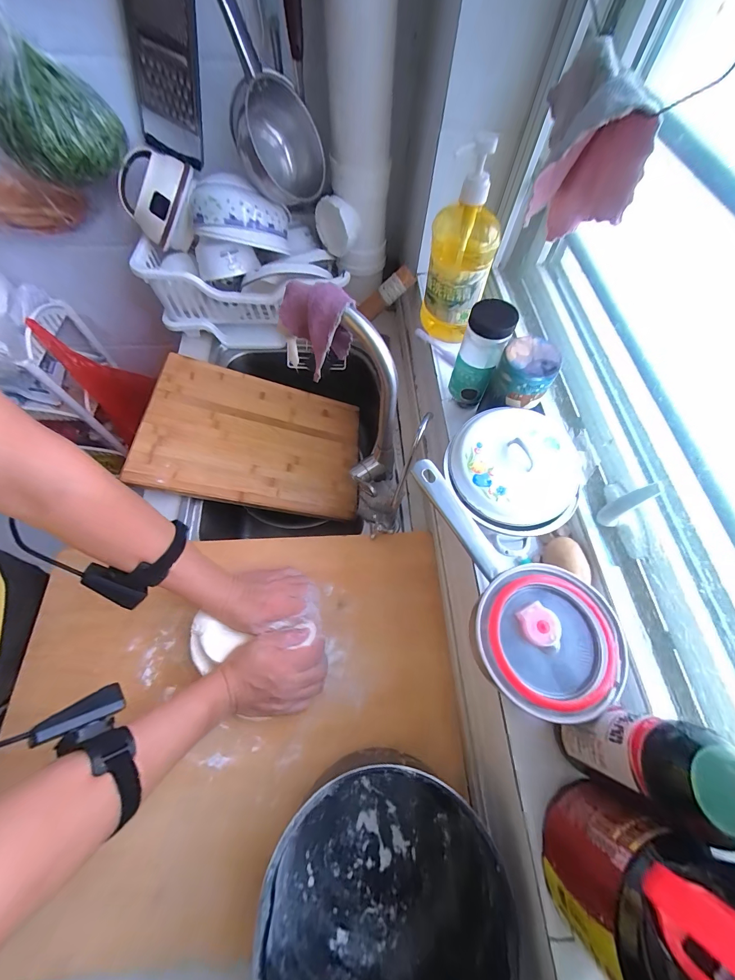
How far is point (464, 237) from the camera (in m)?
0.483
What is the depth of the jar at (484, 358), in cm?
48.0
